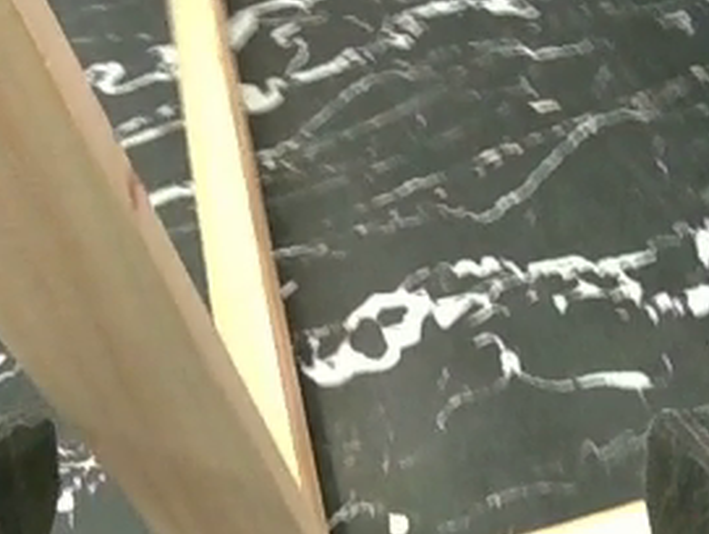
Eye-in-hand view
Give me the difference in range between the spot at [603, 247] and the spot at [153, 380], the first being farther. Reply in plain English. 0.153 meters behind.
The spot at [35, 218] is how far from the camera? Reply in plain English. 0.134 meters or so.
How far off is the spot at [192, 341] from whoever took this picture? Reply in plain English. The depth is 0.155 meters.
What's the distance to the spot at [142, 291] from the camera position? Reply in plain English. Approximately 0.146 meters.
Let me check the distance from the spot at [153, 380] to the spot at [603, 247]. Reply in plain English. Roughly 0.188 meters.
